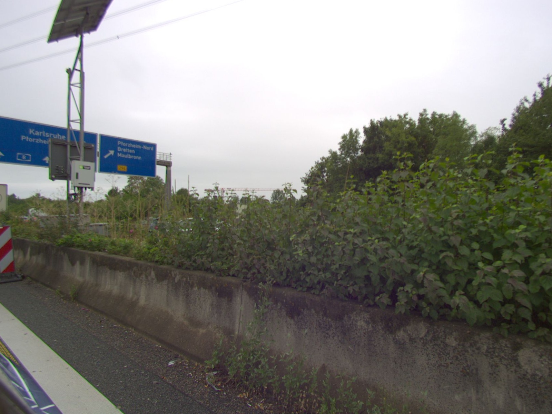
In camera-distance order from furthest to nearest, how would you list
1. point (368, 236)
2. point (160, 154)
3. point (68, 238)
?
1. point (160, 154)
2. point (68, 238)
3. point (368, 236)

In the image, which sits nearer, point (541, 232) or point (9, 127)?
point (541, 232)

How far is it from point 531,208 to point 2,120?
42243mm

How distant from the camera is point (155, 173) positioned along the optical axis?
1742 inches

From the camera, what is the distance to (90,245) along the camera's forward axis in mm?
6143

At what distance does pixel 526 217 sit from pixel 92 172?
10.1m

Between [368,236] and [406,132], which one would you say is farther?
[406,132]

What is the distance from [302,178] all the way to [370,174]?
488 inches

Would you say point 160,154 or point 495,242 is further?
point 160,154

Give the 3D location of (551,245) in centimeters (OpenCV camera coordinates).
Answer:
(150, 20, 180)

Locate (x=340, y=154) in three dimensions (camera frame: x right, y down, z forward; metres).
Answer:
(6.98, -5.52, 36.60)

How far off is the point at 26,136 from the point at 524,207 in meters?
42.2

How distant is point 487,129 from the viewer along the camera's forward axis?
1456 inches

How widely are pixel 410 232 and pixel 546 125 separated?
27.5 metres

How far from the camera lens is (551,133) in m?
20.6

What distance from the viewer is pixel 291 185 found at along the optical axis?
3.48 meters

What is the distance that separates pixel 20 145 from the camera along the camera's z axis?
34.4 metres

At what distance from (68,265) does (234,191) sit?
4559 mm

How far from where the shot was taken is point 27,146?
34.8 metres

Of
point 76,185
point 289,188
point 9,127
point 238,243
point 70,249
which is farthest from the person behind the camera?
point 9,127

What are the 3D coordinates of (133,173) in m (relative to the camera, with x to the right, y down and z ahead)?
(-17.06, -3.94, 42.37)

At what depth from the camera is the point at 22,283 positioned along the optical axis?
25.2 ft

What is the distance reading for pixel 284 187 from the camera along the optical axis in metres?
3.15
